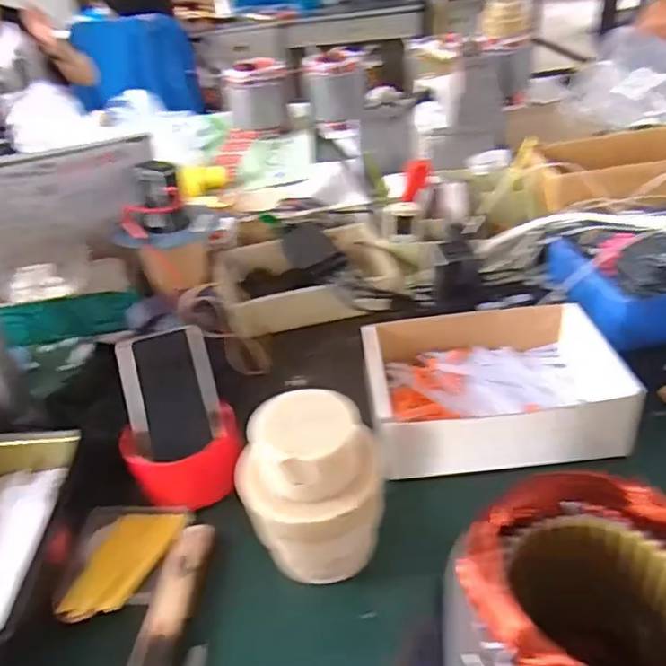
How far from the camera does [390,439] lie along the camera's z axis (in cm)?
57.1

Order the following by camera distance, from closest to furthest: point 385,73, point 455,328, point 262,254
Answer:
1. point 455,328
2. point 262,254
3. point 385,73

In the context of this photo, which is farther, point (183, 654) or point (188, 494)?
point (188, 494)

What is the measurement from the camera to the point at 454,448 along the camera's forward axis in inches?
22.66

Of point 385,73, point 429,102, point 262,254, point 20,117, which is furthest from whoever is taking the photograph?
point 385,73

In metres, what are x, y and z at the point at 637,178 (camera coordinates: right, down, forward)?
(0.423, -0.215, 0.825)

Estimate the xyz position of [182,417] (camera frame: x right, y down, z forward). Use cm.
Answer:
(-15.8, 8.9, 62.3)

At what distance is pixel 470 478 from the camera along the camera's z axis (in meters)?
0.577

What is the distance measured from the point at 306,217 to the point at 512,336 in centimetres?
46.4

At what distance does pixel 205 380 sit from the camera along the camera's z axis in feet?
2.077

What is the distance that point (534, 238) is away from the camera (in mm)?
840

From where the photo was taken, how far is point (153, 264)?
2.833ft

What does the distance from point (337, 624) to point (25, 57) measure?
7.121 ft

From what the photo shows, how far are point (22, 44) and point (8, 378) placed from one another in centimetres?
177.1

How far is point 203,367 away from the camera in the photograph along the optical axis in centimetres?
63.5

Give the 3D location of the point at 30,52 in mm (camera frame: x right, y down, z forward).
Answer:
(-1019, -943, 1999)

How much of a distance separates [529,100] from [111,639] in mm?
1565

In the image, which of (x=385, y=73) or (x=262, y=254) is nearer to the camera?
(x=262, y=254)

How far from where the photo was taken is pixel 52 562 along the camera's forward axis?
1.737 feet

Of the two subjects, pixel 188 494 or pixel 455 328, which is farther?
pixel 455 328

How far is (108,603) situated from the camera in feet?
1.633

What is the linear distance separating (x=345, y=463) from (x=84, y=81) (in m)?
2.076

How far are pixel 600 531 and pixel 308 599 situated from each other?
0.253 metres
